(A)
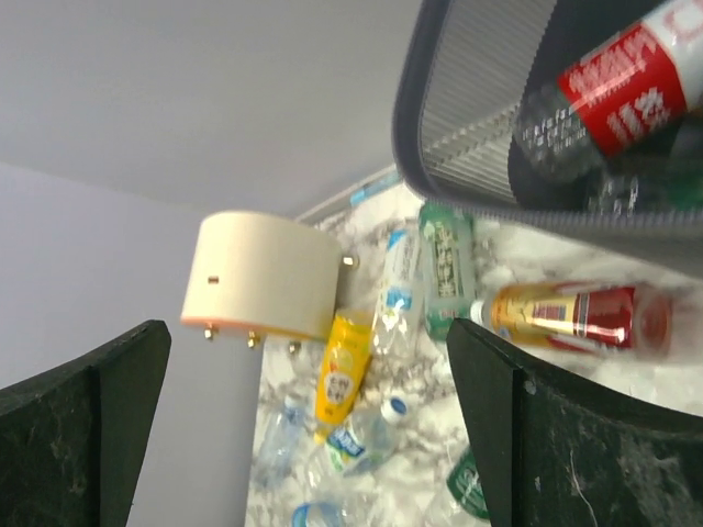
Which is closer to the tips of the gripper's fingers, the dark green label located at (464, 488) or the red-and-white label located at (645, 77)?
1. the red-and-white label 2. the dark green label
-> 1
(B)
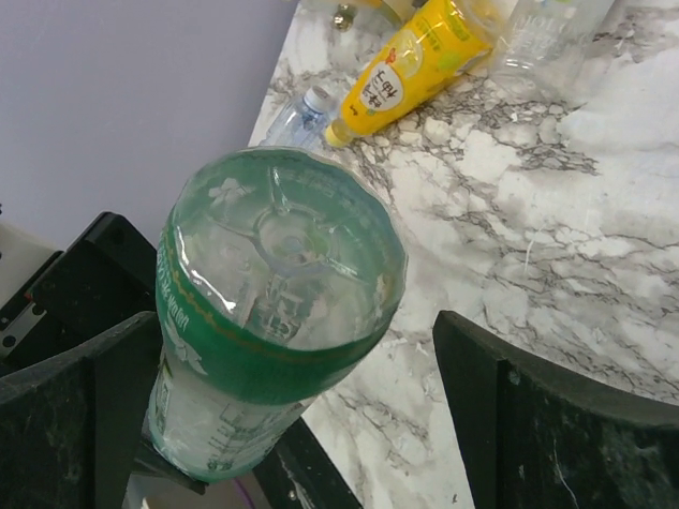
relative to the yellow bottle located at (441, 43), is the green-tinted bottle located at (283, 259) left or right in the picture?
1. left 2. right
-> 1
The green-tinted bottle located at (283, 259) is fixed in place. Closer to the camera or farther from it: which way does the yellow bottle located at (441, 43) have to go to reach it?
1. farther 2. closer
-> 2
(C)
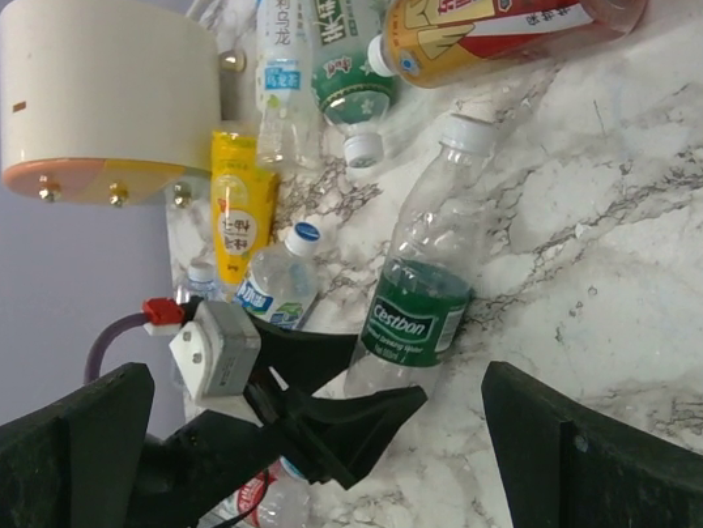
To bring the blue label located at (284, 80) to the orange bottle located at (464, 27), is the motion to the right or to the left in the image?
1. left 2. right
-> 2
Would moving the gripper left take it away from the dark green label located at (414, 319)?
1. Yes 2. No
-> 1
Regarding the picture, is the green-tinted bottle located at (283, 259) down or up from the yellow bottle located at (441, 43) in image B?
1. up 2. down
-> 2
